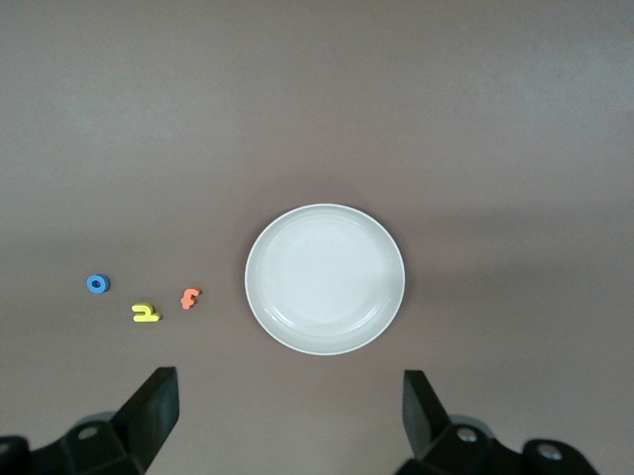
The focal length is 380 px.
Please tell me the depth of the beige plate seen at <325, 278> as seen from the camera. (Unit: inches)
Approximately 19.5in
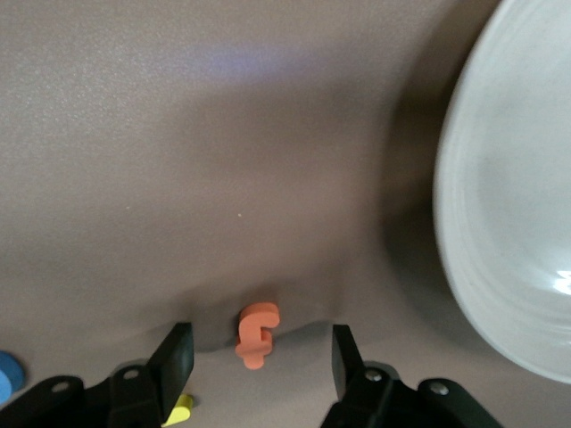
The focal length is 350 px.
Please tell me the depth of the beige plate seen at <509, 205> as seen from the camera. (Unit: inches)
Approximately 5.6in
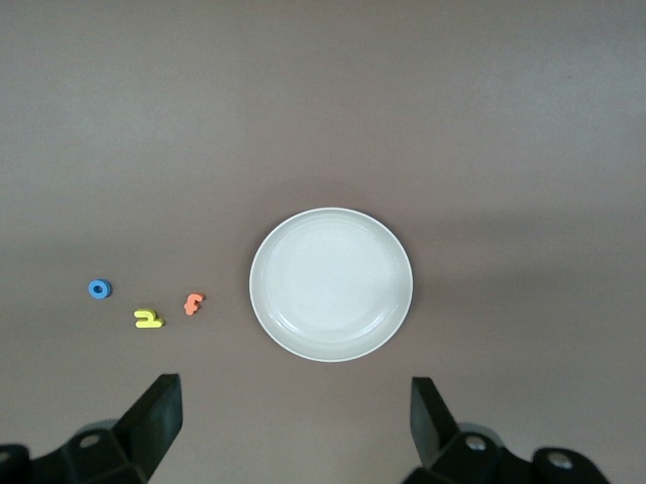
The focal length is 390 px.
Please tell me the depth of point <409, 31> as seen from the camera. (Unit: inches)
Approximately 17.0in
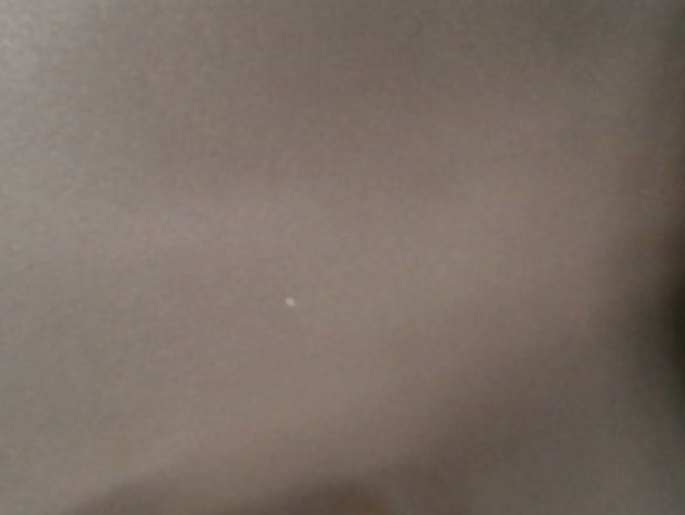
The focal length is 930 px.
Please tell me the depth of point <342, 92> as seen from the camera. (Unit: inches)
Approximately 5.2in
